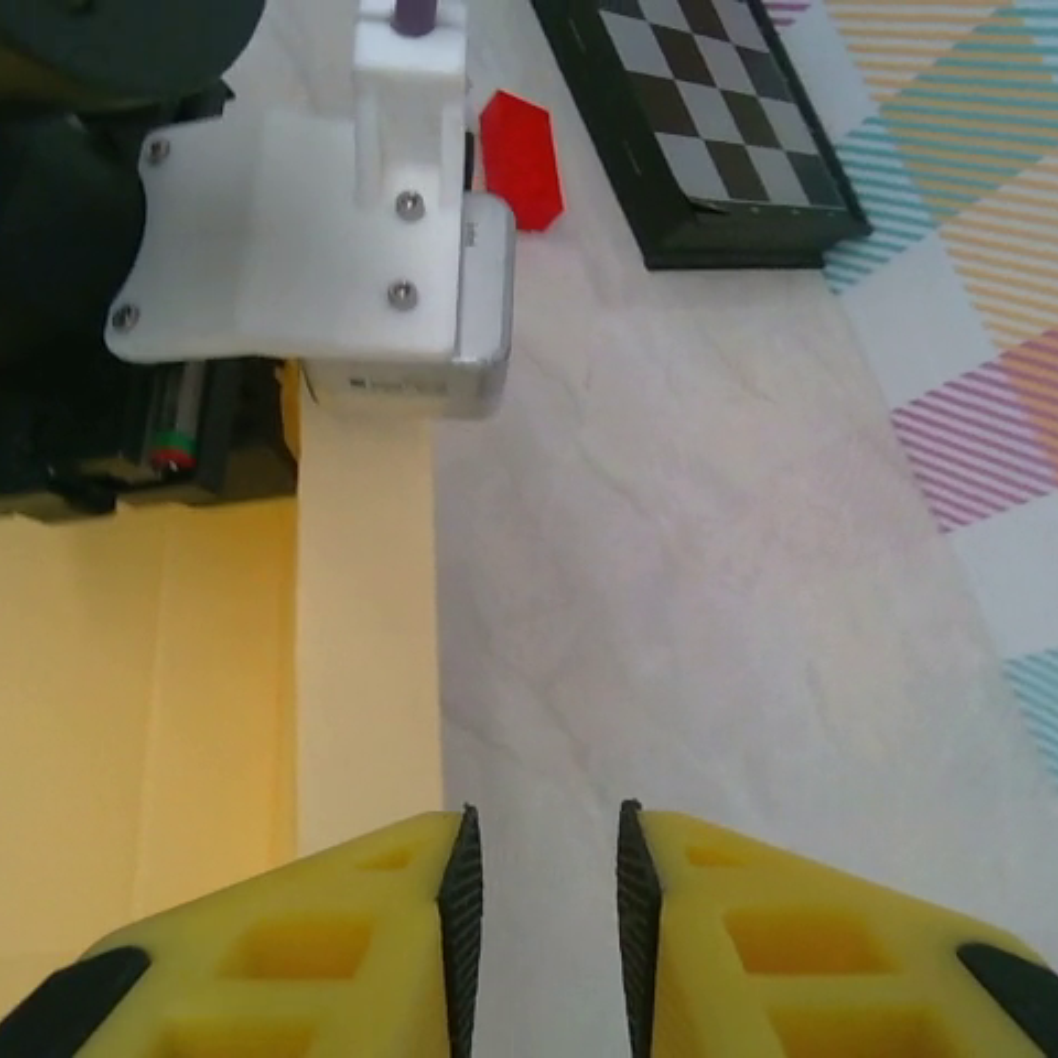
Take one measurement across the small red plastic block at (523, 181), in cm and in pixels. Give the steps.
Real size: about 6.9 cm
Edges: (509, 93), (531, 231)
Size in pixels = sqrt((531 - 509)^2 + (231 - 93)^2) = 140 px
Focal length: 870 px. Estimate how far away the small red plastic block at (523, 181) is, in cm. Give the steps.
Depth = focal length * real size / size in pixels = 870 * 6.9 / 140 = 42.9 cm
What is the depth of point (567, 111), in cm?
48.8
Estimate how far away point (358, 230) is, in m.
0.161
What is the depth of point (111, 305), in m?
0.168
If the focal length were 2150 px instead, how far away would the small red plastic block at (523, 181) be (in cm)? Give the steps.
Depth = focal length * real size / size in pixels = 2150 * 6.9 / 140 = 106.0 cm
